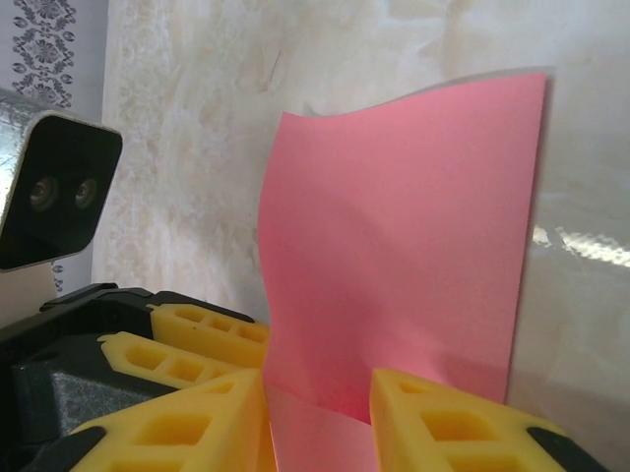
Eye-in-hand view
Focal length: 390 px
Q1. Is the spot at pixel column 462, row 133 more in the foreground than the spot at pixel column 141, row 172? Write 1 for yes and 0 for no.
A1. 1

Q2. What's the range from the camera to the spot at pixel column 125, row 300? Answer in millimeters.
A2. approx. 132 millimeters

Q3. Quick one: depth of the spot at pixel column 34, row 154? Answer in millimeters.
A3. approx. 85 millimeters

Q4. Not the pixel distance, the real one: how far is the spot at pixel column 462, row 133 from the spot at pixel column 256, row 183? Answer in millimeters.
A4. approx. 107 millimeters

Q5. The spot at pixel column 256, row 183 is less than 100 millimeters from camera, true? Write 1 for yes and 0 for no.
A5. 0

